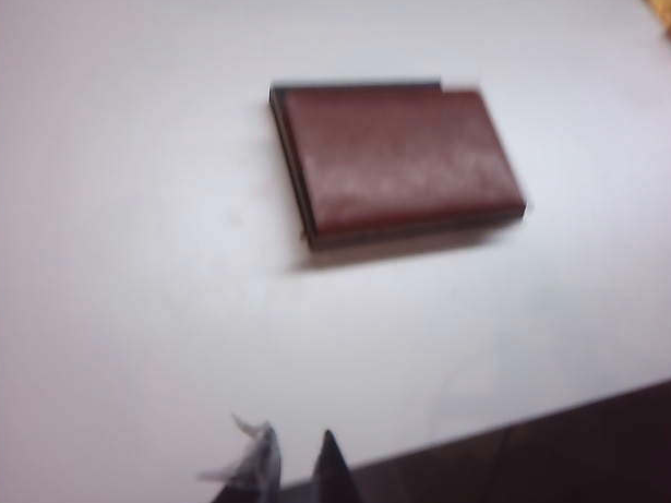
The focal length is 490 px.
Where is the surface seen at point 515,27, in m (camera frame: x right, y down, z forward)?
(0.245, -0.304, 0.671)

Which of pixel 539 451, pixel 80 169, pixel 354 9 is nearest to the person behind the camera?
pixel 80 169

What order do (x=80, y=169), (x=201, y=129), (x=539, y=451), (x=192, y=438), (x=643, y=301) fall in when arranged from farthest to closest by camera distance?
(x=539, y=451) → (x=643, y=301) → (x=201, y=129) → (x=80, y=169) → (x=192, y=438)

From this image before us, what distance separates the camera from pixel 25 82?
1.479 feet

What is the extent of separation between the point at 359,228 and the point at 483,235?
0.159 meters

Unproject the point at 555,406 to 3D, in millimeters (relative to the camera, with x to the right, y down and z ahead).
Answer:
(206, 145, 462)

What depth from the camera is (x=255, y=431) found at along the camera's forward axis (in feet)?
1.262

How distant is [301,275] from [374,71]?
0.891 ft

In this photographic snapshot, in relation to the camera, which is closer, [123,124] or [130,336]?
[130,336]

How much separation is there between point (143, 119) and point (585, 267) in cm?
47.8

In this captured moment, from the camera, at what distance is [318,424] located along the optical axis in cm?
39.9

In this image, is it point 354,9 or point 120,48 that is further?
point 354,9

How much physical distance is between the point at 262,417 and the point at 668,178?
0.587 meters

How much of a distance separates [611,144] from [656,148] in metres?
0.074

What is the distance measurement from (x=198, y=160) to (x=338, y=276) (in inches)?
6.69

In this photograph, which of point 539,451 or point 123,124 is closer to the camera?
point 123,124

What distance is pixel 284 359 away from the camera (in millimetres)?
412

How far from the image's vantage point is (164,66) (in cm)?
49.7

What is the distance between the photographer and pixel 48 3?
1.609 feet

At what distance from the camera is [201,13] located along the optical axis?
53.6 centimetres

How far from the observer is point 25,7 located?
0.483m

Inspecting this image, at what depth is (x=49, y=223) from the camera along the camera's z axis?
0.407 m

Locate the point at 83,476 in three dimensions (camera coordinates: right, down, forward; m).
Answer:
(-0.173, 0.154, 0.345)
